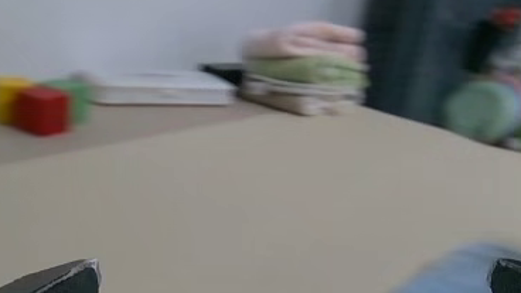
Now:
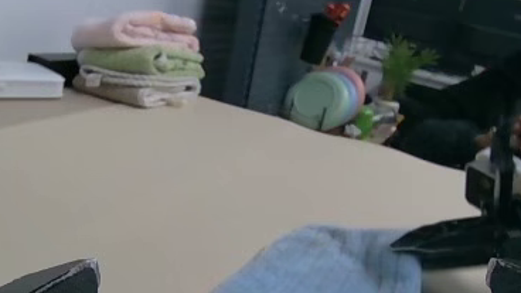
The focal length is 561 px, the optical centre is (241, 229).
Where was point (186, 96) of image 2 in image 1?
[345, 105]
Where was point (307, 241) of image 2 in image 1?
[478, 257]
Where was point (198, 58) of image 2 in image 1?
[359, 67]
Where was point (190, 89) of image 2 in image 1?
[349, 98]
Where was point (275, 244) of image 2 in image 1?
[442, 257]
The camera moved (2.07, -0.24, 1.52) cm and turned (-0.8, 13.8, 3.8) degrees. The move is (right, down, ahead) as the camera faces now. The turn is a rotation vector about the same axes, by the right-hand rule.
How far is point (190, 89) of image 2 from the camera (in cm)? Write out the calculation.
In image 1: (349, 98)
Lens distortion: small
With the camera's turn undone = (349, 98) rotated by (0.8, -13.8, -3.8) degrees = (204, 89)
Disparity in x = 204 − 190 = 14 px
Pixels from centre = 204 − 241 = -37 px
Depth = (focal length × move right − pixels from centre × move ahead) ÷ disparity = (561 × 2.07 − (-37) × 1.52) ÷ 14 = (1161.27 − (-56.24)) ÷ 14 = 1217.51 ÷ 14 = 87.0 cm
